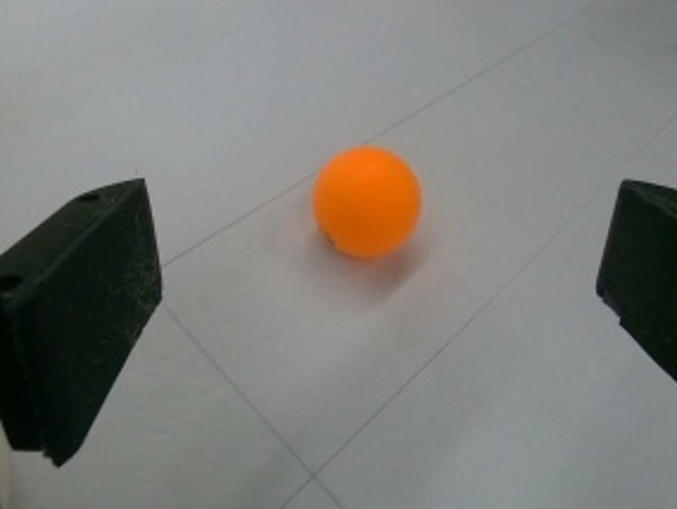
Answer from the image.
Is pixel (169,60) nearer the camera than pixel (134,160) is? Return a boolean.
False
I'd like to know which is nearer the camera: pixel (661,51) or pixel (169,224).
pixel (169,224)
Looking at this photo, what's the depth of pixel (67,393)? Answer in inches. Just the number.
2.7
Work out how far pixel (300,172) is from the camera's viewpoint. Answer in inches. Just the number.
8.9
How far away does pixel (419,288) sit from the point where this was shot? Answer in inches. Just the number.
7.6
